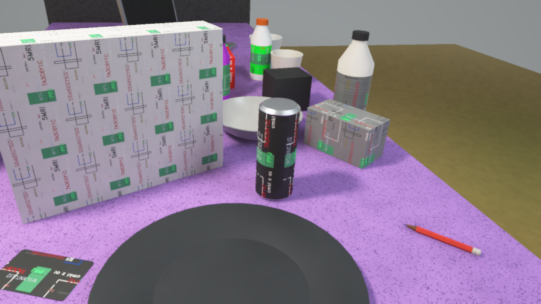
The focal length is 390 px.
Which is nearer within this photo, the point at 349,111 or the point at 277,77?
the point at 349,111

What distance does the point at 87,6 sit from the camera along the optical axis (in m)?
1.491

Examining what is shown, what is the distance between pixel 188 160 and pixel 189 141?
31mm

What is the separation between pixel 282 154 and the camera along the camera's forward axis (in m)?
0.503

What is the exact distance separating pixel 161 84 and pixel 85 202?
0.180 meters

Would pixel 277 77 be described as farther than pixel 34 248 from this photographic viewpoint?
Yes

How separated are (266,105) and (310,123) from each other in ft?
0.653

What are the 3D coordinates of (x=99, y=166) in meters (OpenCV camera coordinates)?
(-0.215, 0.018, 0.496)

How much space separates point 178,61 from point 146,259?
243mm

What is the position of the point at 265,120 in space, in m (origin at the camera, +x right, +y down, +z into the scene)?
(-0.006, -0.039, 0.487)

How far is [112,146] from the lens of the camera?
19.48 inches

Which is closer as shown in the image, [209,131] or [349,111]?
[209,131]

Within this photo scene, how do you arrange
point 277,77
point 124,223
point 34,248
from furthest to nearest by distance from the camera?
point 277,77, point 124,223, point 34,248

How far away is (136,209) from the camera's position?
50.8 centimetres

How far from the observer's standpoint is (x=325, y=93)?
947 mm

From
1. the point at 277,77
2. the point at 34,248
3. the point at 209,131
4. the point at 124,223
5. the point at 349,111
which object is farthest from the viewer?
the point at 277,77

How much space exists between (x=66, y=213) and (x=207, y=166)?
20.0 cm

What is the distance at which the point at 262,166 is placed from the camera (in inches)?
20.39

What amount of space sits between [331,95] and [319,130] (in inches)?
11.69

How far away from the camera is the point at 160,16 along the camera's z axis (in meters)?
1.212

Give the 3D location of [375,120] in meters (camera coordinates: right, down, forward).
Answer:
(0.170, -0.051, 0.633)

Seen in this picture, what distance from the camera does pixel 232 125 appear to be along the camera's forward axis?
74.3 cm

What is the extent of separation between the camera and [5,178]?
0.554 metres
